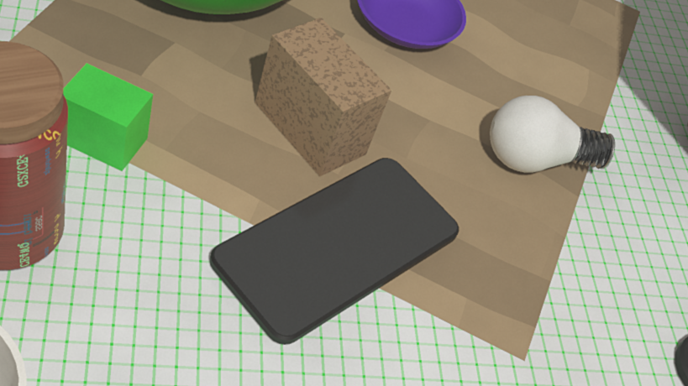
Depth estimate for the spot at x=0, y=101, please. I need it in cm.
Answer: 43.7
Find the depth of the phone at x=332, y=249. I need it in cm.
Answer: 57.2
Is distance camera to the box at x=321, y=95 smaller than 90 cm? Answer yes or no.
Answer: yes
